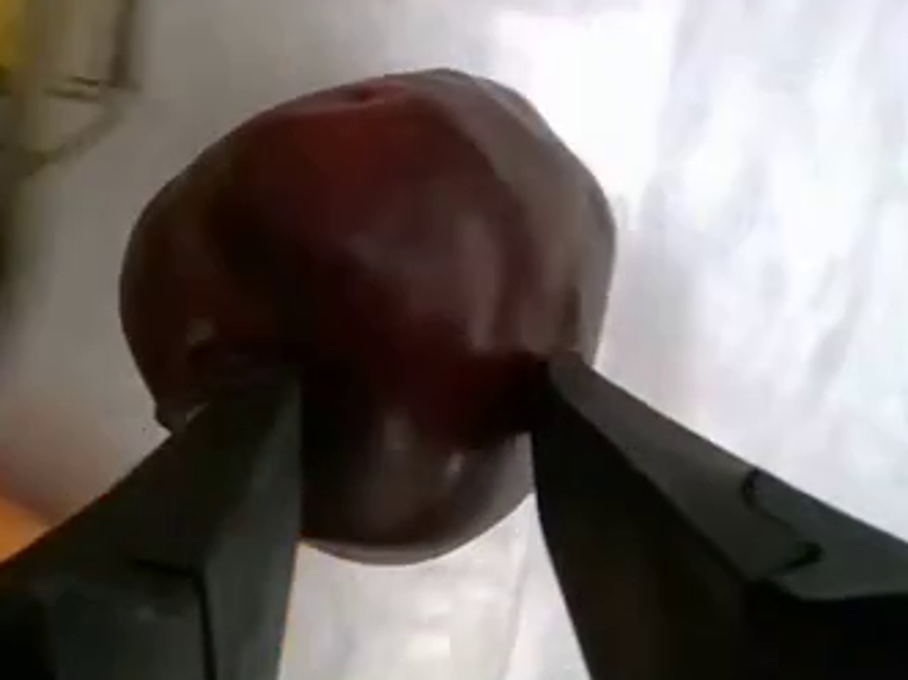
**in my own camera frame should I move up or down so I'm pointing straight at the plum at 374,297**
In the picture, up.

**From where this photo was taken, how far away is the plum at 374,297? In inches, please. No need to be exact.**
Roughly 4 inches from the viewpoint.

